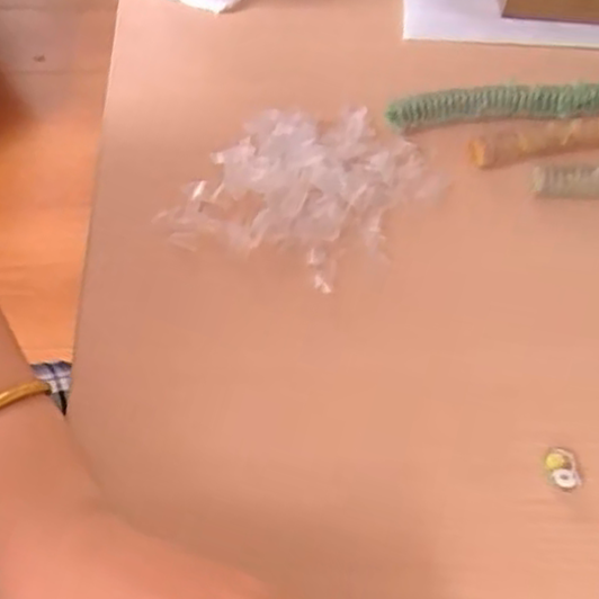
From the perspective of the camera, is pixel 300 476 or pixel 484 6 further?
pixel 484 6

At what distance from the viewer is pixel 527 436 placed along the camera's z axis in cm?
33.4

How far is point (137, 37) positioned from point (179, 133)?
0.270 feet

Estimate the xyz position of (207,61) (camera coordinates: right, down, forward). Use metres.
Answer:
(-0.054, -0.138, 0.445)

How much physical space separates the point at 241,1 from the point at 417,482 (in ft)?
0.948

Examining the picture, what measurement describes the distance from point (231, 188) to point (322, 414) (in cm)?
12.2

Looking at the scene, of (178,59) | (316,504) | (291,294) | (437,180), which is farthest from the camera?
(178,59)

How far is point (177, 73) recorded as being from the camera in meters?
0.435

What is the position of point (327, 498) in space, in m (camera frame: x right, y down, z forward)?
(0.009, 0.075, 0.313)

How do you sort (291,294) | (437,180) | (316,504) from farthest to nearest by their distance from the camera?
(437,180) > (291,294) > (316,504)

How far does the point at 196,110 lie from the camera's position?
1.379 ft

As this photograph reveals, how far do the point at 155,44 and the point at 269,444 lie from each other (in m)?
0.250

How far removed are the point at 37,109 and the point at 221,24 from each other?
1097 mm

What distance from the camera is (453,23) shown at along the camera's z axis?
45.2 centimetres

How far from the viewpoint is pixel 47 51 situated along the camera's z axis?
1447 mm

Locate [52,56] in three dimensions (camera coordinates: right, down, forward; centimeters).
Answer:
(-47.7, -47.0, 144.4)

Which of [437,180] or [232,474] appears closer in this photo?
[232,474]

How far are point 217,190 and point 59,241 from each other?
90.3 cm

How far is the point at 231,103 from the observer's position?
1.405ft

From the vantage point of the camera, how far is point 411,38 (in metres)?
0.454

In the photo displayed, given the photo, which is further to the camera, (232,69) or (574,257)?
(232,69)

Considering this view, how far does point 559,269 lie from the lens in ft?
1.218

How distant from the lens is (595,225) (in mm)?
386
